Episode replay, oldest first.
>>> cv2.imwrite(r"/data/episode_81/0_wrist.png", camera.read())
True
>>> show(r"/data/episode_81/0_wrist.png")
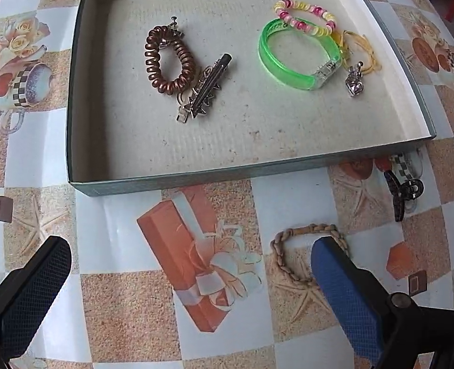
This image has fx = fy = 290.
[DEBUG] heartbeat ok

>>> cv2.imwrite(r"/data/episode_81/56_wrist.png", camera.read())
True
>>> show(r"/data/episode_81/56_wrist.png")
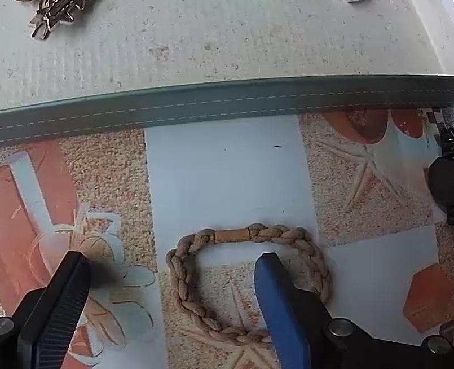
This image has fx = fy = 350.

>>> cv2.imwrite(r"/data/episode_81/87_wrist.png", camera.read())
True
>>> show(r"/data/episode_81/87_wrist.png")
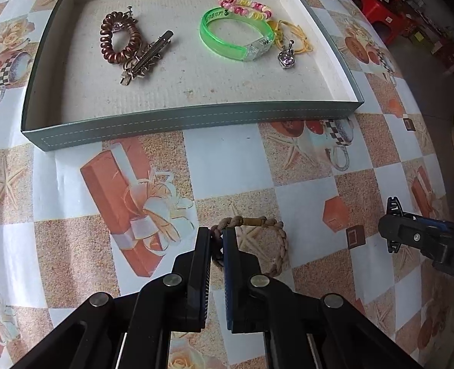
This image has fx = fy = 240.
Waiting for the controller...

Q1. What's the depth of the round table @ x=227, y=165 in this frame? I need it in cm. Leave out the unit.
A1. 18

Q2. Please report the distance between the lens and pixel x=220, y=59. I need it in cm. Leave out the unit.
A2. 20

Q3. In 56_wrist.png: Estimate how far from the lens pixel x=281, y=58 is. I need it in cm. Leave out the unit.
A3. 14

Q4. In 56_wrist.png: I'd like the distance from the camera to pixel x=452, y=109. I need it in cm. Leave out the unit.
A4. 16

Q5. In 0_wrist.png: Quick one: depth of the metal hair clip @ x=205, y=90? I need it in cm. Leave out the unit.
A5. 21

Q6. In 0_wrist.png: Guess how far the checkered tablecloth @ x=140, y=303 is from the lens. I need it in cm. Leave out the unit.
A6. 18

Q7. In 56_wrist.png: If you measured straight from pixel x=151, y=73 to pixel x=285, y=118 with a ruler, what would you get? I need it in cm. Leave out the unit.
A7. 6

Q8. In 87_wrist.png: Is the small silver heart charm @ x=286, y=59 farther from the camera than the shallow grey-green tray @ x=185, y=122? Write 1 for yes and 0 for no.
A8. 1

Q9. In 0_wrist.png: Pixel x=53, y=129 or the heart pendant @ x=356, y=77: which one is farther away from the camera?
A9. heart pendant @ x=356, y=77

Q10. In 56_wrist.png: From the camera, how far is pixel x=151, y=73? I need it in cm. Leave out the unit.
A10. 13

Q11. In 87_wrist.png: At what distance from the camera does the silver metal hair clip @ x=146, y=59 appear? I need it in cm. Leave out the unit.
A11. 17

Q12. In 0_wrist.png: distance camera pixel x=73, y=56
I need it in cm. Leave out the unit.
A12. 18

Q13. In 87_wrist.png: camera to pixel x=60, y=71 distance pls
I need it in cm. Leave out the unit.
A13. 16

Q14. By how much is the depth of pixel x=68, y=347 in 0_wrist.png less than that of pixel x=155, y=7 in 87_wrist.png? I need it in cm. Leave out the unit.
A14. 4

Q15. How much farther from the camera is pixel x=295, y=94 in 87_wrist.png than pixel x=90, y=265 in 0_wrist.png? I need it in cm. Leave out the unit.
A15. 3

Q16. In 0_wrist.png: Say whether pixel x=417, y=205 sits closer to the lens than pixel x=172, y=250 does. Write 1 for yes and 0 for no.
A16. 0

